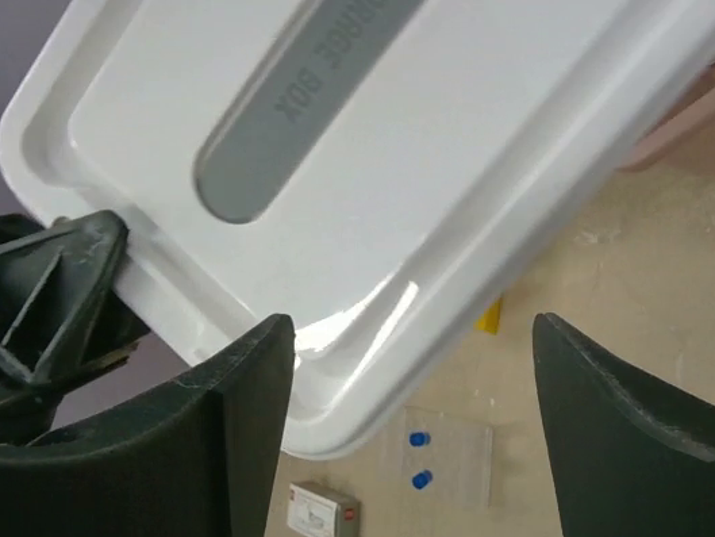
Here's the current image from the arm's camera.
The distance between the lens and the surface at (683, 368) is 416 mm.
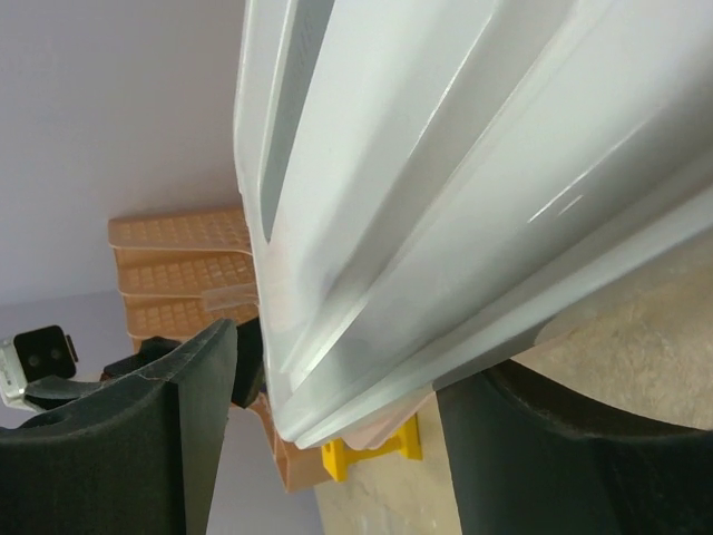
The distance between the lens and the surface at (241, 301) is 744 mm.
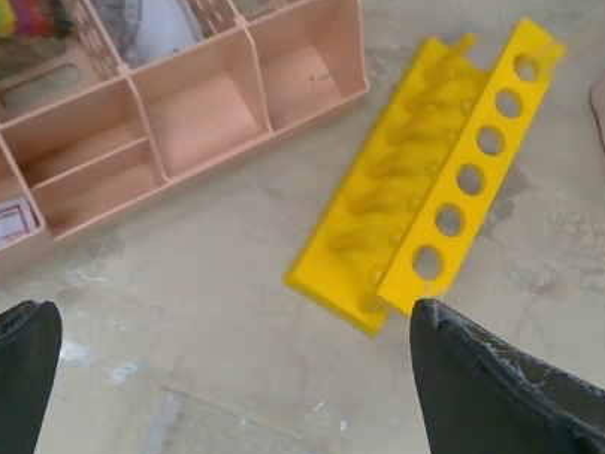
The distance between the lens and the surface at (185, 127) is 437 mm.
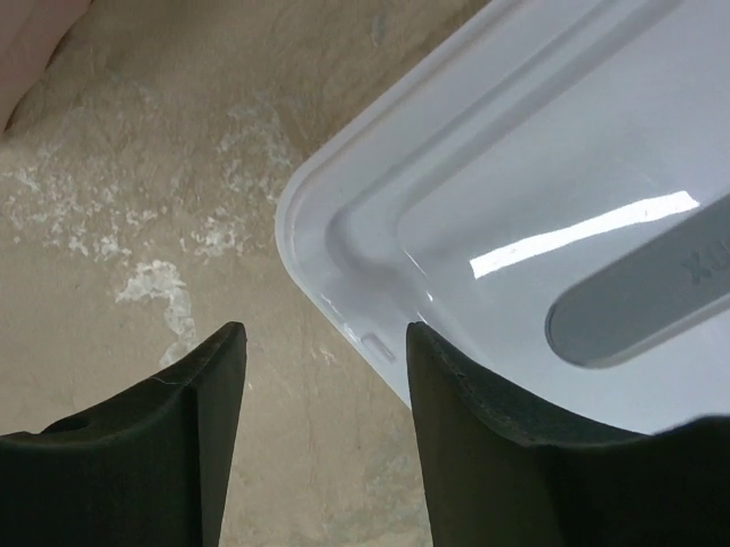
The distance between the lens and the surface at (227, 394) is 116 mm.
